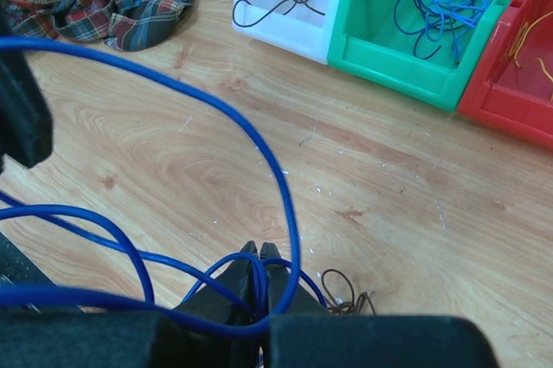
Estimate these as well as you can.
If the camera pans left, does the plaid shirt at <133, 23> leave the frame earlier or later than whatever is at the centre right now?
Answer:
Later
If the camera rolled a half turn around its lens axis, which side of the image would the plaid shirt at <133, 23> be on, left or right?
Answer:
Right
Which border of the image, left or right, is nearer to the green bin at <371, 49>?
Answer:
Right
